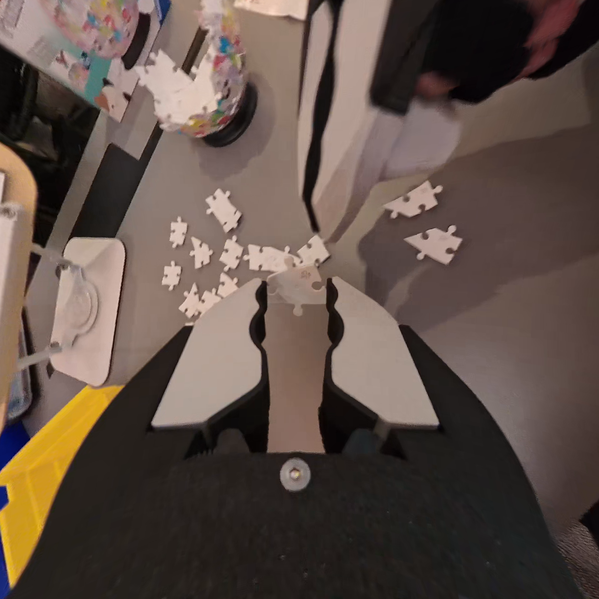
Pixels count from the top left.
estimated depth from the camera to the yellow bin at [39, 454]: 11.2 in
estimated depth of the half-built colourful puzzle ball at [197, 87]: 10.0 in
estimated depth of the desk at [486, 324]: 7.7 in
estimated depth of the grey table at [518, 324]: 7.4 in
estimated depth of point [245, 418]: 2.7 in
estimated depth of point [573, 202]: 7.1 in
